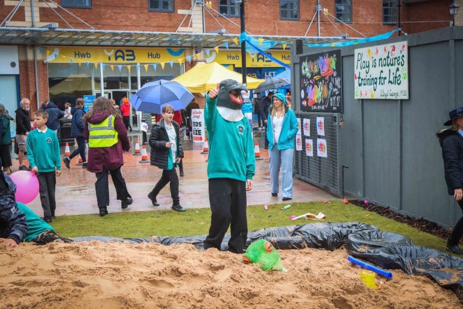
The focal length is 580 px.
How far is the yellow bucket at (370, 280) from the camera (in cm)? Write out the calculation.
Endpoints: (361, 271), (379, 287)
Real size: about 23.2 cm
Apparent size = sqrt((379 - 361)^2 + (287 - 271)^2) = 24 px
Depth = focal length * real size / apparent size = 580 * 23.2 / 24 = 560.7 cm
